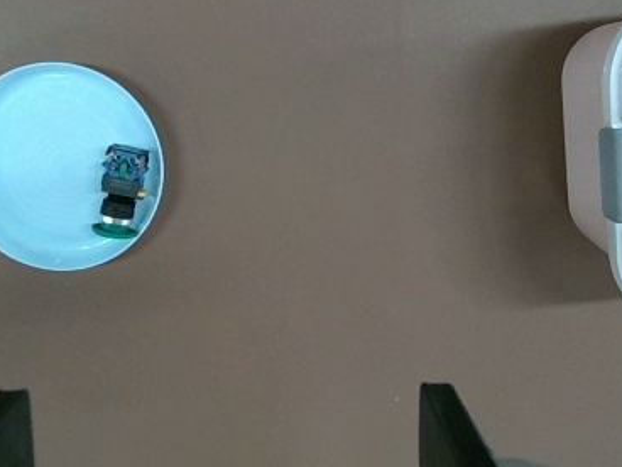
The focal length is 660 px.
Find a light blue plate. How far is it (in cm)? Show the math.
Pixel: (12, 175)
Opposite edges: (57, 63), (57, 269)
Size in pixels = 269 - 63 = 206 px
Actual size ≈ 18.3 cm
Depth = focal length * actual size / size in pixels = 660 * 18.3 / 206 = 58.6 cm
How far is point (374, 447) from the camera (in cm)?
62.8
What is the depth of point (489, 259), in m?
0.60
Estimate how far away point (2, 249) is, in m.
0.58
